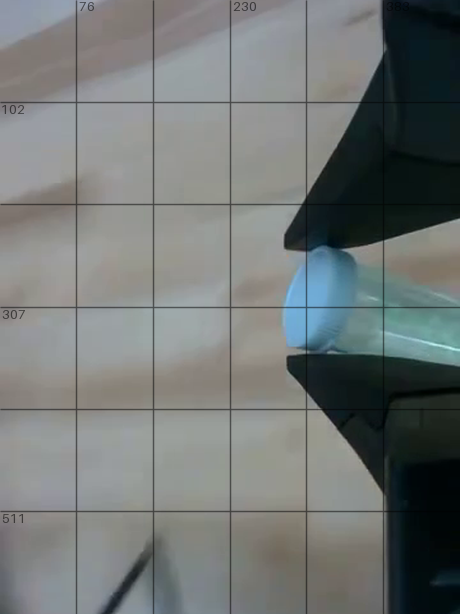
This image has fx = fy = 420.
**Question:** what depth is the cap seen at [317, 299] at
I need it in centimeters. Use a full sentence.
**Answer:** The camera's distance to the cap seen at [317, 299] comes out to 10.1 centimeters.

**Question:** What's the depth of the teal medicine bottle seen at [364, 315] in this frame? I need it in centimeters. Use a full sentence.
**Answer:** The camera sees the teal medicine bottle seen at [364, 315] at a depth of 10.1 centimeters.

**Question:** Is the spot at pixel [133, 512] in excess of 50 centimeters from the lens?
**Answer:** no

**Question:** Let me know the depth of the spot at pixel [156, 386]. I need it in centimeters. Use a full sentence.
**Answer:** The spot at pixel [156, 386] appears at a camera distance of 27.2 centimeters.

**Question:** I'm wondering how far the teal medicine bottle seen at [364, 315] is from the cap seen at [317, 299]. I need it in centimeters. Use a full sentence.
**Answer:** From the cap seen at [317, 299] to the teal medicine bottle seen at [364, 315] it is 1.2 centimeters.

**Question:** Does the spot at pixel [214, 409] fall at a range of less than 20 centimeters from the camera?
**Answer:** no

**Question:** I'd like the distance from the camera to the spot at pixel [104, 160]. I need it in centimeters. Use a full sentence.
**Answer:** The spot at pixel [104, 160] appears at a camera distance of 26.0 centimeters.

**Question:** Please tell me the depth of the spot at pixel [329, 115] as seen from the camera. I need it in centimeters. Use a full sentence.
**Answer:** Seen from the camera, the spot at pixel [329, 115] lies at a depth of 22.0 centimeters.

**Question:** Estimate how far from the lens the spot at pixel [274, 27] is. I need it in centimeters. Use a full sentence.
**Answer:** The z-distance from the camera to the spot at pixel [274, 27] is 22.2 centimeters.

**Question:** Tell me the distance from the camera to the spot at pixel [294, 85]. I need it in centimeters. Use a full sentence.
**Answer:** Measured from the camera, the spot at pixel [294, 85] is 22.3 centimeters away.

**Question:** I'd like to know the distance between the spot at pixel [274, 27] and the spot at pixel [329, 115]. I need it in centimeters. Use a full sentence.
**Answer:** A straight line from the spot at pixel [274, 27] to the spot at pixel [329, 115] would be 5.3 centimeters long.

